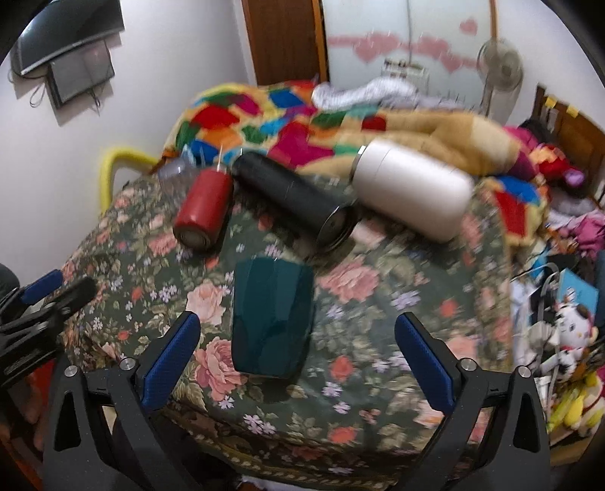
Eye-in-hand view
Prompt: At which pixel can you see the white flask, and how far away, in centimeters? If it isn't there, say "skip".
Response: x=412, y=189, 22 centimetres

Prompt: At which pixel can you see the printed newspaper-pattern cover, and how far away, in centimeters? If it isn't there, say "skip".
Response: skip

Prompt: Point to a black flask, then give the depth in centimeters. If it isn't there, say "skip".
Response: x=291, y=200, 25 centimetres

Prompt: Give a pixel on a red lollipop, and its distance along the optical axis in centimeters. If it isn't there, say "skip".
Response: skip

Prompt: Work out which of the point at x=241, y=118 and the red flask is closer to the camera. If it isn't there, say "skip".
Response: The red flask is closer to the camera.

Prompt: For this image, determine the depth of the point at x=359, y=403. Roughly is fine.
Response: It's roughly 16 centimetres from the lens.

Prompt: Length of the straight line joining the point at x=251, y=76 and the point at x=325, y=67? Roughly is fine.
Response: Roughly 121 centimetres.

